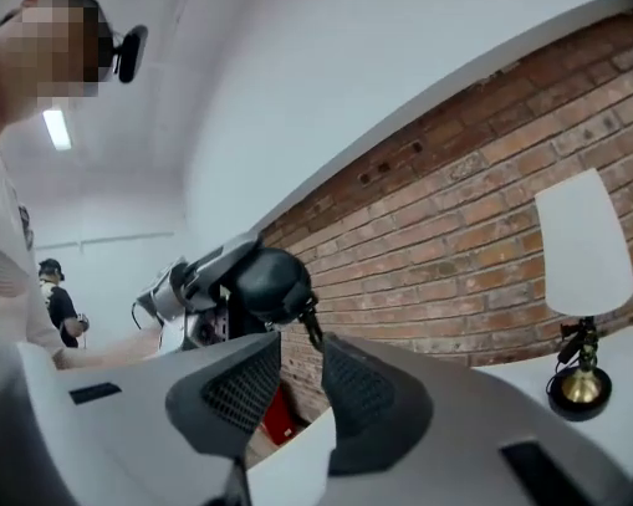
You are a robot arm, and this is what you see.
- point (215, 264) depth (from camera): 17.9 cm
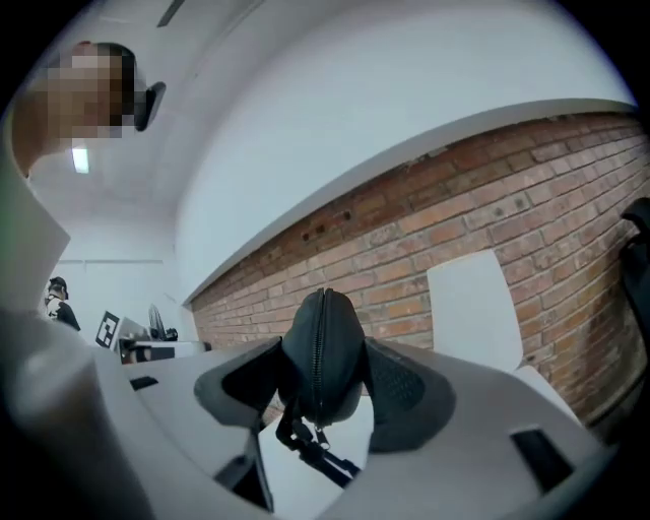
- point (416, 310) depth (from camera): 40.6 cm
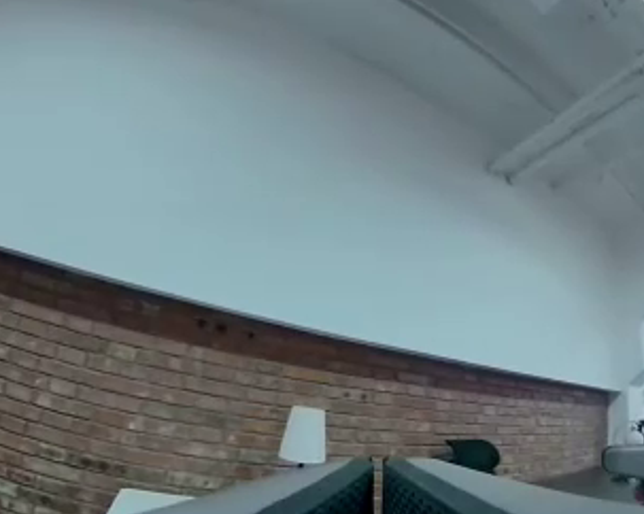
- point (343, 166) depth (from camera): 154.7 cm
